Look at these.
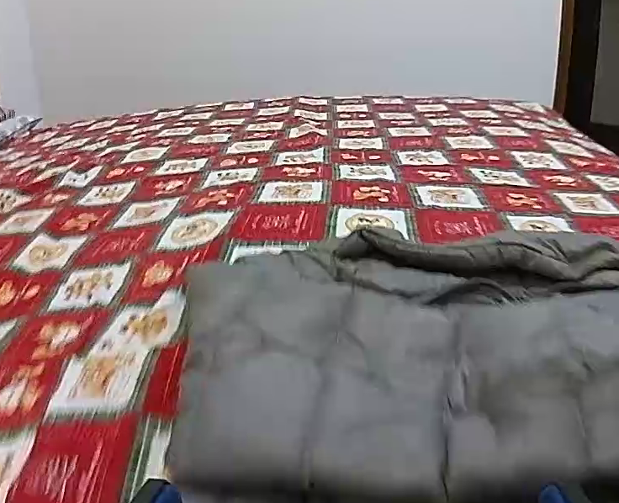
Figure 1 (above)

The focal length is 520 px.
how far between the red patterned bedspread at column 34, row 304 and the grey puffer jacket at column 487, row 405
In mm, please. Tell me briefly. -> It's about 399 mm.
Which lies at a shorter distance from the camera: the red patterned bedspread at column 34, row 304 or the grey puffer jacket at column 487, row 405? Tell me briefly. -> The grey puffer jacket is nearer.
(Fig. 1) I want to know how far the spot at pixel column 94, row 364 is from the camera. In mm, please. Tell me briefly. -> It's about 346 mm away.
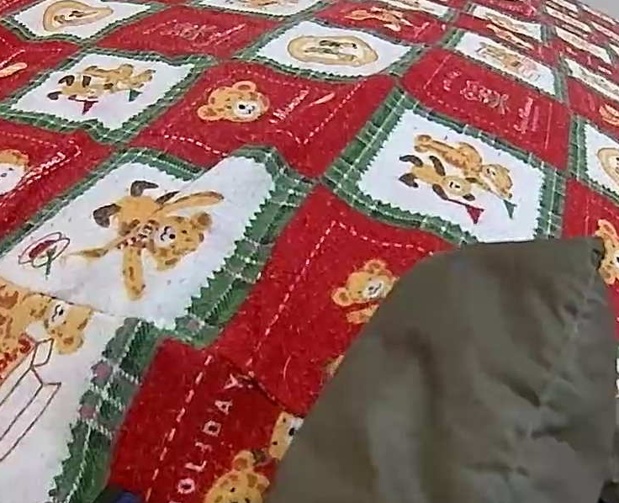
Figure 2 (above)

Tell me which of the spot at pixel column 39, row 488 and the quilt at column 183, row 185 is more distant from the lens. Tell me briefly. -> The more distant is the quilt at column 183, row 185.
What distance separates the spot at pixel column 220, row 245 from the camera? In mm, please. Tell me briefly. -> That's 149 mm.
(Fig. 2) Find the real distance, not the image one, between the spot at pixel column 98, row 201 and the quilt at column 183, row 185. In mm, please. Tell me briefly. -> Around 29 mm.
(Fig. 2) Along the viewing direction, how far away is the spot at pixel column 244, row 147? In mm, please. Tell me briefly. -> 190 mm.
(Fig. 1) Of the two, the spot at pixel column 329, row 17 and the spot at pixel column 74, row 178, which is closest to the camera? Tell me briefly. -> The spot at pixel column 74, row 178 sits closer.
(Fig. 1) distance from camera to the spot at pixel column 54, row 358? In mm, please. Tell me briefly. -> Approximately 355 mm.
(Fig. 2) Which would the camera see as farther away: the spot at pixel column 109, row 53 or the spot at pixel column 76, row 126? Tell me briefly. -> It would be the spot at pixel column 109, row 53.
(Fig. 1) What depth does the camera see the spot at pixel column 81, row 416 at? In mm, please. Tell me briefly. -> About 295 mm from the camera.
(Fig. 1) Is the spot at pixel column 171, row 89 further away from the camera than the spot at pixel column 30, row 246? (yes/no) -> Yes
